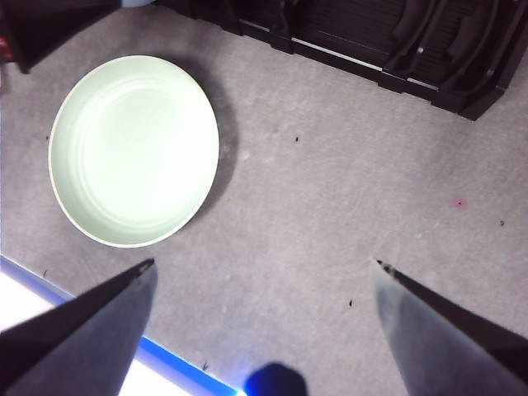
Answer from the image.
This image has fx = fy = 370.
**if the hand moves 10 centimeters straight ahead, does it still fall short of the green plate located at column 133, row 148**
Yep.

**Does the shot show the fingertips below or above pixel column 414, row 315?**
Above.

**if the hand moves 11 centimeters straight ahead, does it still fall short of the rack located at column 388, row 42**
Yep.

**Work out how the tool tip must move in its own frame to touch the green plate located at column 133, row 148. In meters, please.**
left by 0.152, down by 0.028, forward by 0.292

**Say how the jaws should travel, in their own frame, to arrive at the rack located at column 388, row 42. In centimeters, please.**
right by 11.0, up by 8.1, forward by 25.9

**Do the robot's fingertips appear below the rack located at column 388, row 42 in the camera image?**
Yep.

